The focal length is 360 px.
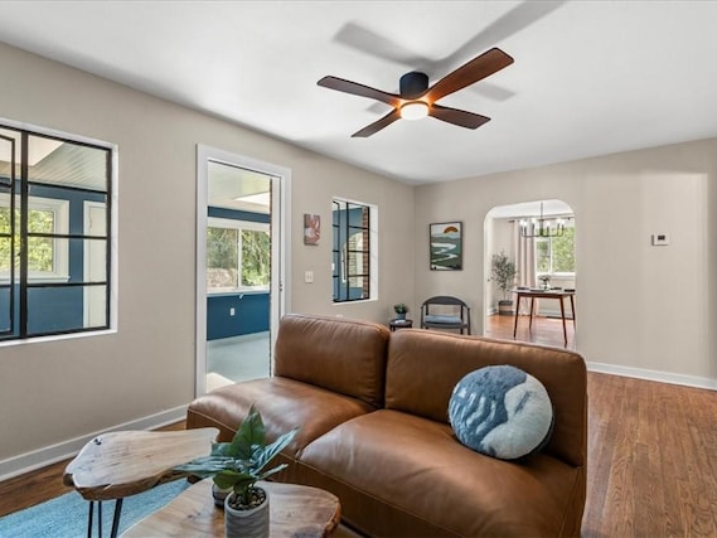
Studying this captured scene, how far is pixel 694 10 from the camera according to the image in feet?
6.35

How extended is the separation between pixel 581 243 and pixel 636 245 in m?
0.52

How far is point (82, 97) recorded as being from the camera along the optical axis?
241 cm

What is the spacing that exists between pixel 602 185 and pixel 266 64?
4010 mm

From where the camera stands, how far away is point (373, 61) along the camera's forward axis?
235cm

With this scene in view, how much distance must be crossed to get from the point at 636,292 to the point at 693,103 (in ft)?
6.53

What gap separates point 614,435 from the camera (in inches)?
108

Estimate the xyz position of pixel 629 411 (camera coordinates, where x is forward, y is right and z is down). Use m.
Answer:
(3.18, 2.29, 1.21)

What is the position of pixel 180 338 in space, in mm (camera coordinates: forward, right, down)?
(2943, -1464, 569)

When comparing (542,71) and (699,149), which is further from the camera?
(699,149)

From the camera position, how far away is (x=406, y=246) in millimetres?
5806

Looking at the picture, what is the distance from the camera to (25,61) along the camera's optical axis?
218 cm

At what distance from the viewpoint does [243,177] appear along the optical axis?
4.75 metres

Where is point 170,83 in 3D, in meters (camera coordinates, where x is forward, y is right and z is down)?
(2.60, -1.37, -1.35)

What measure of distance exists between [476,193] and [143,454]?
199 inches

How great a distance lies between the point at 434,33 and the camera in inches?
81.9

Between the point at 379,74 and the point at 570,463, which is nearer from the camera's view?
the point at 570,463

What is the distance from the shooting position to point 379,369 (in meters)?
2.12

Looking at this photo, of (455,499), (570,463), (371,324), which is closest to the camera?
(455,499)

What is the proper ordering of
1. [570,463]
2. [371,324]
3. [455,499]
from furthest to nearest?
[371,324] → [570,463] → [455,499]

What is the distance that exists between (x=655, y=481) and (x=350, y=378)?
1823 mm

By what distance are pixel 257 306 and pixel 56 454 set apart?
467 centimetres

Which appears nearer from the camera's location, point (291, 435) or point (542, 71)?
point (291, 435)
